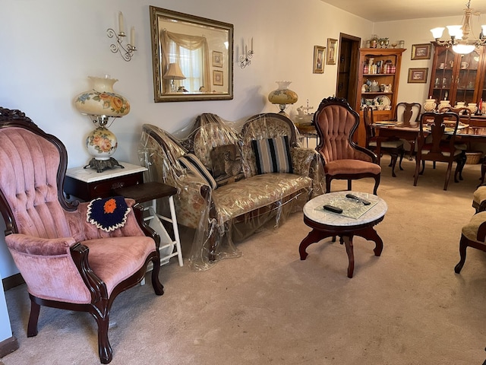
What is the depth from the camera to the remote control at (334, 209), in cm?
259.6
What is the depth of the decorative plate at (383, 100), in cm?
690.2
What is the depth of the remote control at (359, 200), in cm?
285.2
